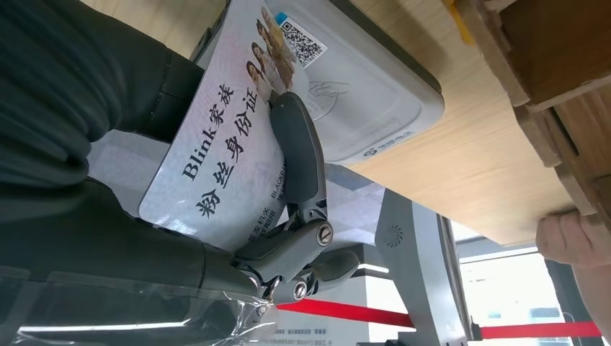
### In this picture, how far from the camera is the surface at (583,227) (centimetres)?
Maybe 35.4 cm.

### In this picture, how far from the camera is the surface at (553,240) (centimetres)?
Maybe 38.1 cm.

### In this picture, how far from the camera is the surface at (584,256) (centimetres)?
Maybe 35.6 cm.

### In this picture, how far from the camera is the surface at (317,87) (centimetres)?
Maybe 15.0 cm.

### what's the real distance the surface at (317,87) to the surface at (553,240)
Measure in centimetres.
It's about 40.0 cm.

